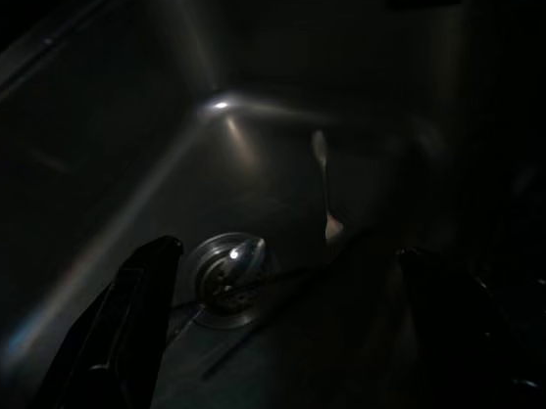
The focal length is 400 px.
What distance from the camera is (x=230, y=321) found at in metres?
0.390

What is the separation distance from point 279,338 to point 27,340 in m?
0.255

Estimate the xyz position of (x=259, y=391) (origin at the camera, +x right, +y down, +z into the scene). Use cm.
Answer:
(-1.2, 16.7, 34.7)

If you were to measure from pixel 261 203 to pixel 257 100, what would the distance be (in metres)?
0.140

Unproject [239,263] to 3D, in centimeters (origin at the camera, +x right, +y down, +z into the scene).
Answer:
(-3.6, 6.3, 41.9)

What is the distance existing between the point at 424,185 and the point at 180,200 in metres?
0.278

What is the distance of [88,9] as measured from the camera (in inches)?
14.97

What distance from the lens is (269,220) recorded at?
0.445 metres

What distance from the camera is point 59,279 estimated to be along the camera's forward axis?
415 millimetres

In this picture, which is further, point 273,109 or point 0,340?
point 273,109

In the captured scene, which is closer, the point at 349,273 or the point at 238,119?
the point at 349,273

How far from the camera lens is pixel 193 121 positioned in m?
0.507

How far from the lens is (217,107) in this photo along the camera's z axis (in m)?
0.509

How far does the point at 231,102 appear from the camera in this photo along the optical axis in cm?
50.9

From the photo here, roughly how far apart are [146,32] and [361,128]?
263 mm

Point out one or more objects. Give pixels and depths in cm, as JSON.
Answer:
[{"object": "thin dark utensil handle", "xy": [241, 342], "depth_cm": 37.6}, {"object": "metal spoon", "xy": [243, 257], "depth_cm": 42.1}]

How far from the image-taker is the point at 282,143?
49.1 cm

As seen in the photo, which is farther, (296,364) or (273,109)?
(273,109)
